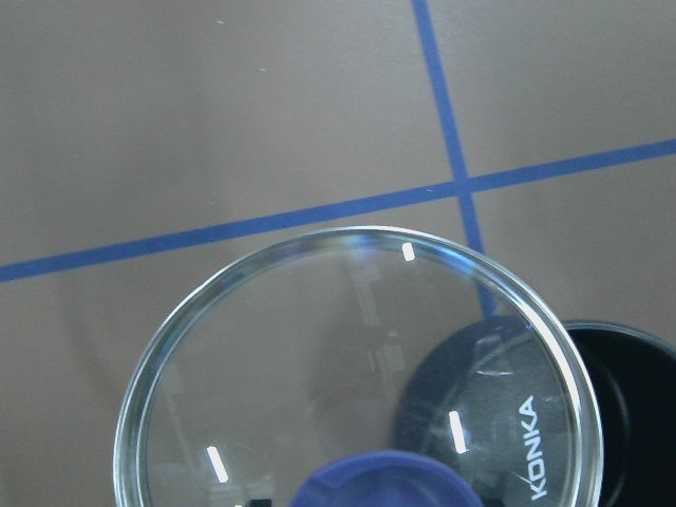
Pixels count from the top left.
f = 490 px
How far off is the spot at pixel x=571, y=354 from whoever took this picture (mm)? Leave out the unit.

205

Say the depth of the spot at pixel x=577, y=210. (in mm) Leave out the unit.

328

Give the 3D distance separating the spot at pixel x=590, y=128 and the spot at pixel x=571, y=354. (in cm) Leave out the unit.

19

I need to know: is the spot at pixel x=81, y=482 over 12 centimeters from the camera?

Yes

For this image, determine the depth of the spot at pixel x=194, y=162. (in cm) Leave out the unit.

31

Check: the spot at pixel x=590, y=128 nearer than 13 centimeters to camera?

No

